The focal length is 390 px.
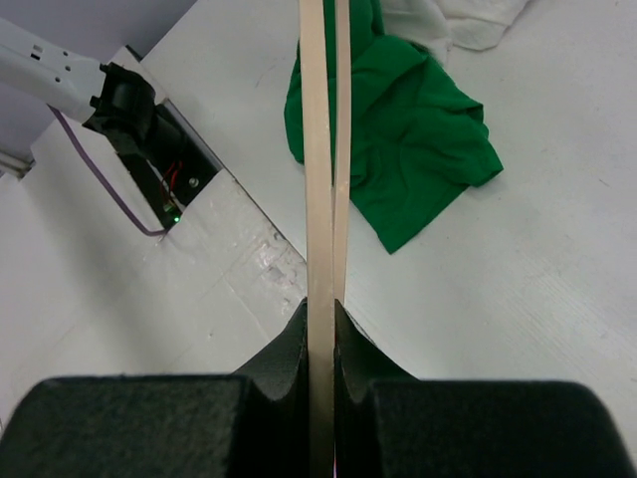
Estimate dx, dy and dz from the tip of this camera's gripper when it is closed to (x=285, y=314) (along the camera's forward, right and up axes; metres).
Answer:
(0.307, -0.047, -0.062)

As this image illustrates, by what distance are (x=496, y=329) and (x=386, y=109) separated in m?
0.253

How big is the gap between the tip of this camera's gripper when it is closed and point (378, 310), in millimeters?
285

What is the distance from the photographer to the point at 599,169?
382 millimetres

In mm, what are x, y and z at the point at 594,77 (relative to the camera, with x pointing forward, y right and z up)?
(409, 284, 178)

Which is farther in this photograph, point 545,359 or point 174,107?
point 174,107

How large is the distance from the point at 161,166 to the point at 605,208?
0.559 metres

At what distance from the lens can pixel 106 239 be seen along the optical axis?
604 mm

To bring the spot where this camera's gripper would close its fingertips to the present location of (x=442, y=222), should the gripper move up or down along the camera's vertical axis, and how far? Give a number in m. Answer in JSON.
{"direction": "up", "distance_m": 0.042}

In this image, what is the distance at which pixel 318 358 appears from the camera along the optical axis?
0.095 m

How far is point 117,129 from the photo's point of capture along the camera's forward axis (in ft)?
1.552

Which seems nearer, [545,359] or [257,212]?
[545,359]

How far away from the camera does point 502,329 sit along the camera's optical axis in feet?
1.232

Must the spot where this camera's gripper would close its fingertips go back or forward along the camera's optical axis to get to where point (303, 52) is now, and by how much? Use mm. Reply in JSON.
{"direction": "back", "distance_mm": 46}

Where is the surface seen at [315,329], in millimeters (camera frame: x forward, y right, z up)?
(97, -3, -21)

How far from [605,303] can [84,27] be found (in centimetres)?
86.0

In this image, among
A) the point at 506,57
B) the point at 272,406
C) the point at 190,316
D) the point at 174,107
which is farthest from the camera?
the point at 174,107

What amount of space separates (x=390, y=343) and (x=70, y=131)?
685mm

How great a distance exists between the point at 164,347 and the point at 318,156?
19.12 inches

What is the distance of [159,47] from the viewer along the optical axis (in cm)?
70.1

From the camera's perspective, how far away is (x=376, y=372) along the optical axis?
0.080 metres

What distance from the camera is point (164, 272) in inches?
21.39

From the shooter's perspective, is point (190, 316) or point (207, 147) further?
point (207, 147)

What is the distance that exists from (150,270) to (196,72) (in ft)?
1.102

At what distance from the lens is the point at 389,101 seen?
16.59 inches

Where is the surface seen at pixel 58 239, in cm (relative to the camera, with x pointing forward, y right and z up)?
(64.7, -44.8, 0.9)

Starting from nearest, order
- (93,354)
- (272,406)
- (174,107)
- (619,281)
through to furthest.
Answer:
(272,406), (619,281), (93,354), (174,107)
